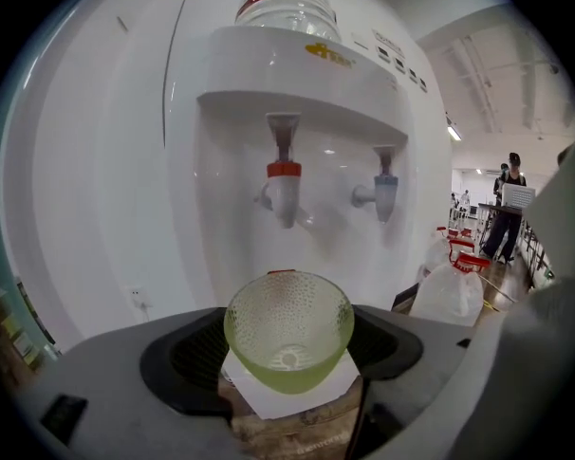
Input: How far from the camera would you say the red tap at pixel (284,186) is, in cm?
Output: About 10 centimetres
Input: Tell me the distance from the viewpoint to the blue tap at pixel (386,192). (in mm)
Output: About 126 millimetres
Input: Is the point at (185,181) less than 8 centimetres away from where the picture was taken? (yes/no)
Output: No
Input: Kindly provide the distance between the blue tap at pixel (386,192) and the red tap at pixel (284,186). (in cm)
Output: About 11 centimetres
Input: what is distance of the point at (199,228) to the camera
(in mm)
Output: About 114 millimetres
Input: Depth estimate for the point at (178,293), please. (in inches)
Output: About 6 inches
